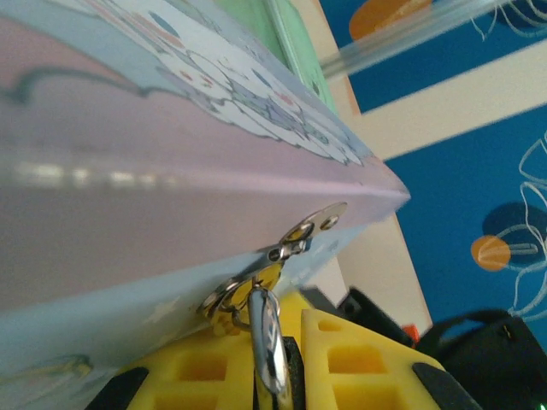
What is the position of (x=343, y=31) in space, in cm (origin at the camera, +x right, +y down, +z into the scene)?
(13.7, -34.4, 66.1)

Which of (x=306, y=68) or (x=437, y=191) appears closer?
(x=306, y=68)

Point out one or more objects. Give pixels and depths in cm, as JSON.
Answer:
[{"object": "padlock", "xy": [267, 329], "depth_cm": 6.8}]

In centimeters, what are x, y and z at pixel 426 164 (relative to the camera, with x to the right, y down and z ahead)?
(30.0, -7.9, 66.0)

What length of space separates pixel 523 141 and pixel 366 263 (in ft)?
1.19

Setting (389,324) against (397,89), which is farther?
(397,89)

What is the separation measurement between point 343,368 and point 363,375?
0.01 meters

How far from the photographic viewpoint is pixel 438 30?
2.192 feet

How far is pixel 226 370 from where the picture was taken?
0.211 feet

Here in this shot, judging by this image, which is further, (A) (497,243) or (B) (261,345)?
(A) (497,243)

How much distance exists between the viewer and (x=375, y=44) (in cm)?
69.9

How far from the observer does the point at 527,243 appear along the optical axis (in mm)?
583

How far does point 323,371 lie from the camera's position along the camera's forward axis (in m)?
0.06

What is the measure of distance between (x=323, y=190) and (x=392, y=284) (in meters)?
0.65

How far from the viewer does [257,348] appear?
0.07 m

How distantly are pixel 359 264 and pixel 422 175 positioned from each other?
21.6cm

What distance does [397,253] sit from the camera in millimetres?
660

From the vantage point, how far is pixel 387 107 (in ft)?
2.29
